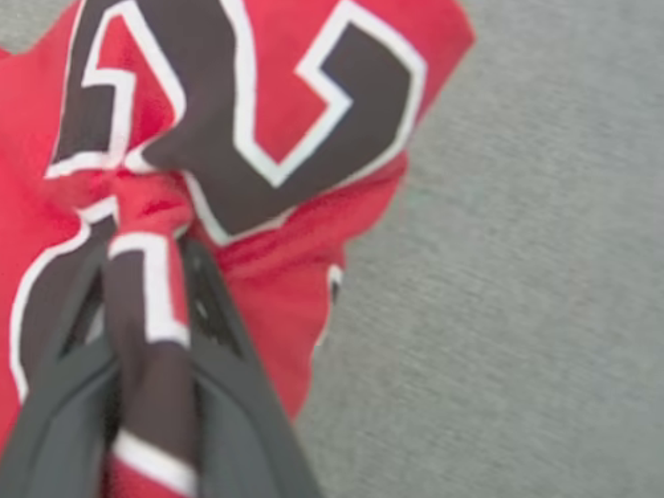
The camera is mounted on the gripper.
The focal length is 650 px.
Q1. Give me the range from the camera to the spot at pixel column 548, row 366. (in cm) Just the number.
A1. 25.0

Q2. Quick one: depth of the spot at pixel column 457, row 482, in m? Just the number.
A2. 0.235

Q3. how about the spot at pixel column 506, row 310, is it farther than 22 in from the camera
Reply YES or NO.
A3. NO

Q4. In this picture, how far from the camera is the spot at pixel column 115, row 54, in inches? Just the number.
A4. 4.0

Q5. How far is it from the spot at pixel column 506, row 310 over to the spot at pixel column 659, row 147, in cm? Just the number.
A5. 8.9

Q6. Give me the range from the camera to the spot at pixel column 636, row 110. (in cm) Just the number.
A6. 28.1

